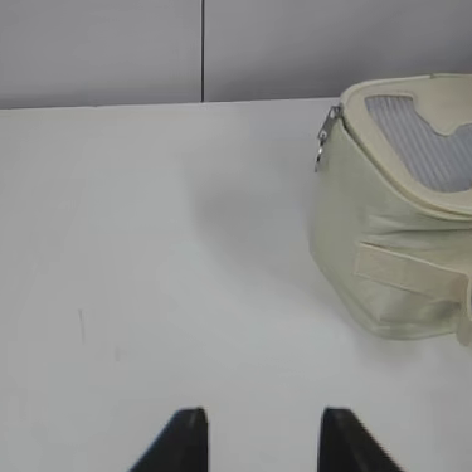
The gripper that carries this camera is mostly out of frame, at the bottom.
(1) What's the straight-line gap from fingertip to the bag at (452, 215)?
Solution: Around 11.8 inches, I'd say.
